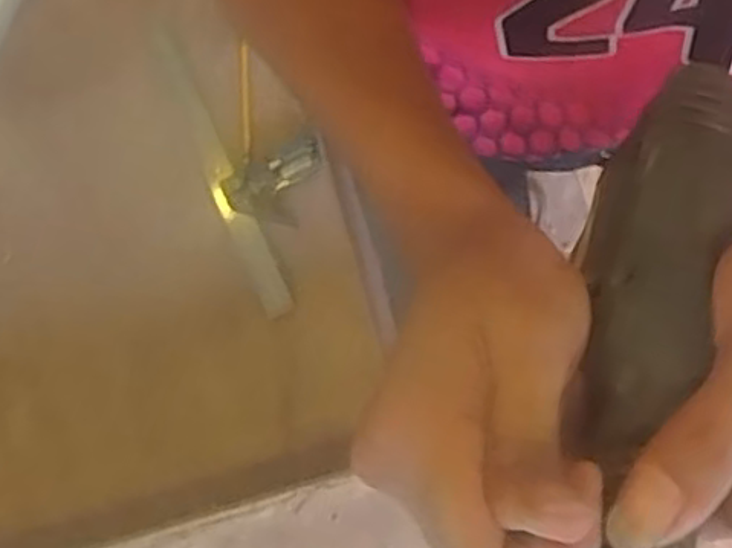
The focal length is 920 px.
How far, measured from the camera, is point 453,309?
26.8cm

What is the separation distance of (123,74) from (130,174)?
10.4cm

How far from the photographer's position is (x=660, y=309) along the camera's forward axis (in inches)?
11.38

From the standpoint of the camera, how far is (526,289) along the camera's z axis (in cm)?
27.2

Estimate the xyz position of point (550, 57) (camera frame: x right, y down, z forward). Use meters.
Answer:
(0.089, -0.104, 0.425)

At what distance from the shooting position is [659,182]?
12.53 inches

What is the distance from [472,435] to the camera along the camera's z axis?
0.255m

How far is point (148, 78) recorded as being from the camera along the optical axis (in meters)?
0.865

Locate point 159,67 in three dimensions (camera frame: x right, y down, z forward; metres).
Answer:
(-0.197, -0.199, 0.865)

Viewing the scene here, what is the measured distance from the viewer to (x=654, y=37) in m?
0.396

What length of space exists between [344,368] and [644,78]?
0.442 metres

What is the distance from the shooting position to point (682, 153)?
1.067 feet

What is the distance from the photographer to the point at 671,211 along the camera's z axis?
311mm

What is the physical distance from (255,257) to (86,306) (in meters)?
0.154

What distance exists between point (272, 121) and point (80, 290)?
0.748 ft

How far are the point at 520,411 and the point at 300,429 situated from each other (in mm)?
560

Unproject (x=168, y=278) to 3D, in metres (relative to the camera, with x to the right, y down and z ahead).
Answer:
(-0.173, 0.002, 0.819)

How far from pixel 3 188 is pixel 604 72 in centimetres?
60.9
